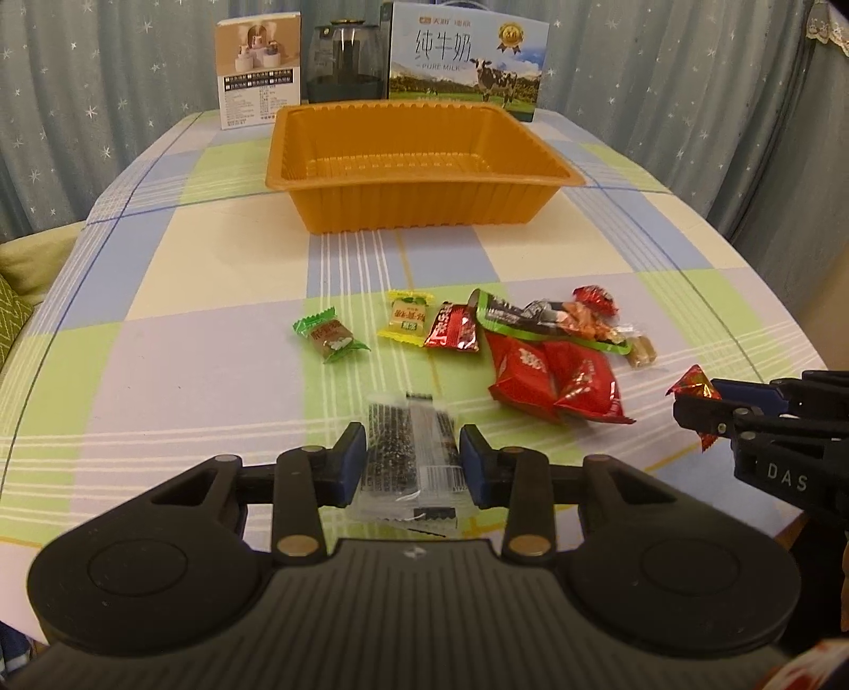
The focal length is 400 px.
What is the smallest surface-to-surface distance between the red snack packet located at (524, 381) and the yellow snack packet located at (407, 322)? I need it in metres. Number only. 0.038
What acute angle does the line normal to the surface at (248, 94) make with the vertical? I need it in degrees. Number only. 88
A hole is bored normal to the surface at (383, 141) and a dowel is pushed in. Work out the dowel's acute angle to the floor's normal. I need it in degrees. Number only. 81
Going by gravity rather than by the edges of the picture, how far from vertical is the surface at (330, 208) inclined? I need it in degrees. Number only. 18
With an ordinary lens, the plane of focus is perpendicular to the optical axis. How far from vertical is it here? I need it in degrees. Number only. 49
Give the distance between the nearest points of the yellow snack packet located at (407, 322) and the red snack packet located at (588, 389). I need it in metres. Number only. 0.072
